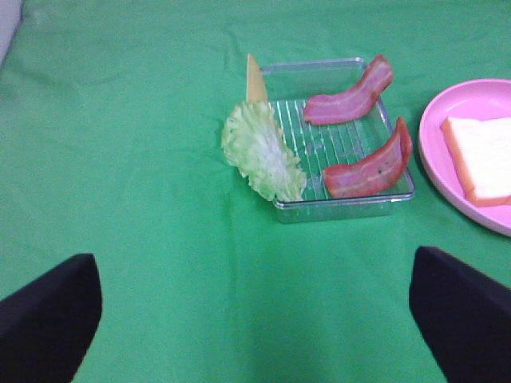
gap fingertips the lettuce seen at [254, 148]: 26 cm
